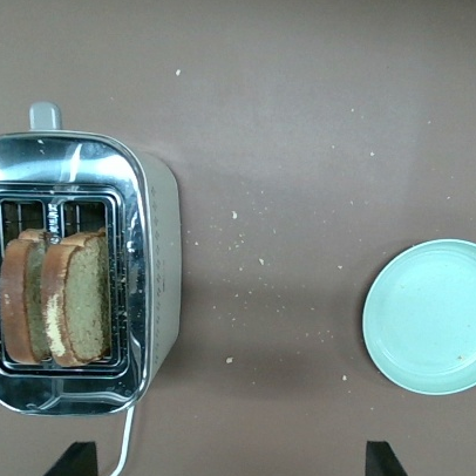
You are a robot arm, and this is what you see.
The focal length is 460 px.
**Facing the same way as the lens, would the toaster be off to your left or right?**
Left.

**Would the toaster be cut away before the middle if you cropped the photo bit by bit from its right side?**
No.

